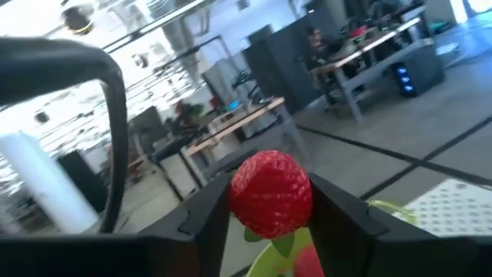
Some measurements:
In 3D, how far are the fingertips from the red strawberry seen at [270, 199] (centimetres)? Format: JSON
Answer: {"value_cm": 2.3}
